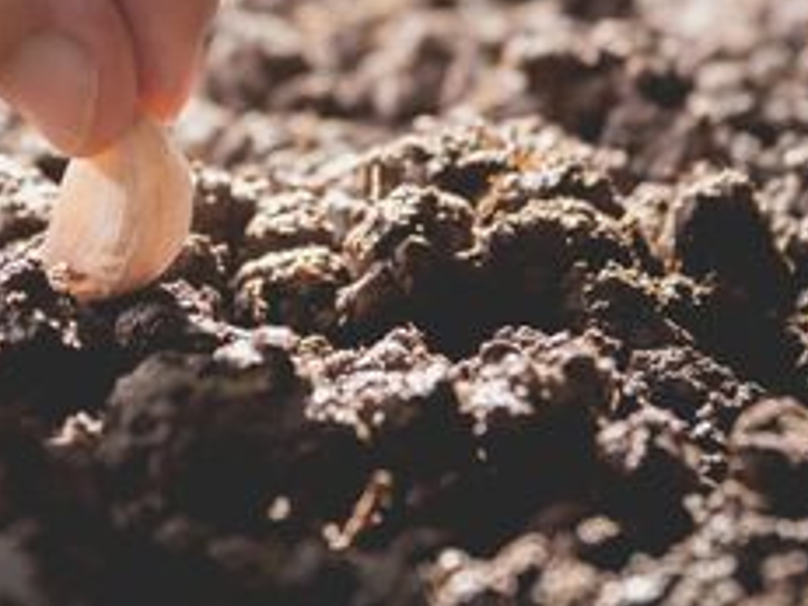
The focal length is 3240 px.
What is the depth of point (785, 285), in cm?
40.9
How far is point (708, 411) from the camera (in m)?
0.38
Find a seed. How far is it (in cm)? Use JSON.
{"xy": [120, 215], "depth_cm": 38.9}
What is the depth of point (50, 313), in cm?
38.7
